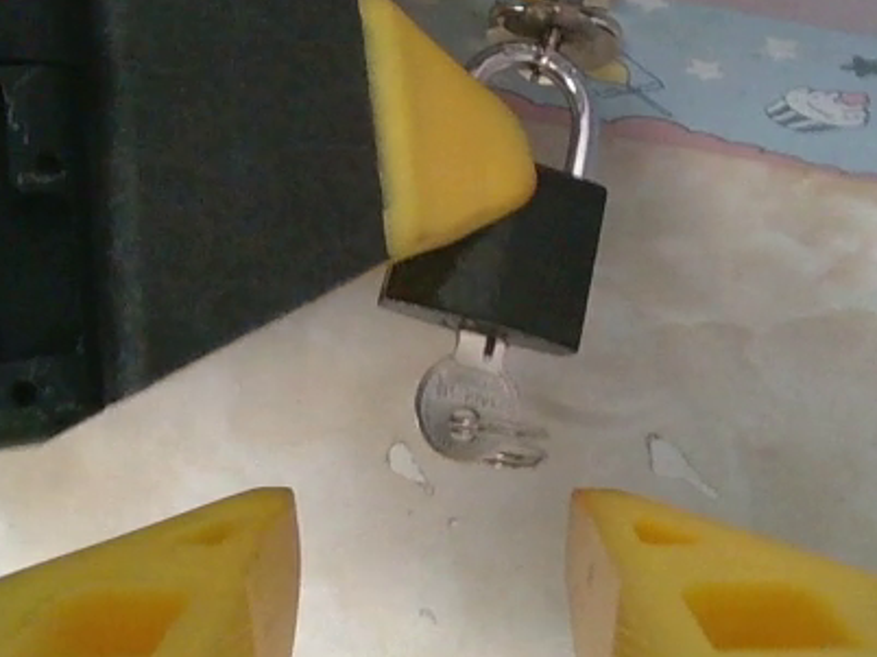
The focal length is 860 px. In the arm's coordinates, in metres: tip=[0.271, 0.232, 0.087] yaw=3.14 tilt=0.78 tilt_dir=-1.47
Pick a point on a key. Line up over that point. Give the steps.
Key: pixel (470, 411)
Spot straight below the gripper: (472, 517)
Gap right in the picture ≈ 0.002 m
Gap up in the picture ≈ 0.016 m
Picture right, in the arm's axes = (cos(yaw), sin(yaw)) = (cos(3.14), sin(3.14)) = (-1.000, 0.002)
Picture up, in the arm's axes = (-sin(yaw), cos(yaw)) = (-0.002, -1.000)
Move = gap right × picture right + gap up × picture up = 0.002 × (-1.000, 0.002) + 0.016 × (-0.002, -1.000) = (-0.002, -0.016) m
Goal = tip + move = (0.271, 0.232) + (-0.002, -0.016) = (0.269, 0.216) m
Length of the move = √((-0.002)² + (-0.016)²) = 0.016 m
Already lined up (within 0.02 m)? 0.016 < 0.02, so yes
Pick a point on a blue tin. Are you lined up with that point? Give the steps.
Blue tin: pixel (865, 3)
Spot straight below the gripper: (472, 517)
Gap right in the picture ≈ 0.059 m
Gap up in the picture ≈ 0.067 m
Picture right, in the arm's axes = (cos(yaw), sin(yaw)) = (cos(3.14), sin(3.14)) = (-1.000, 0.002)
Picture up, in the arm's axes = (-sin(yaw), cos(yaw)) = (-0.002, -1.000)
Move = gap right × picture right + gap up × picture up = 0.059 × (-1.000, 0.002) + 0.067 × (-0.002, -1.000) = (-0.059, -0.067) m
Goal = tip + move = (0.271, 0.232) + (-0.059, -0.067) = (0.212, 0.165) m
Length of the move = √((-0.059)² + (-0.067)²) = 0.089 m
Lined up (within 0.02 m)? 0.089 ≥ 0.02, so no
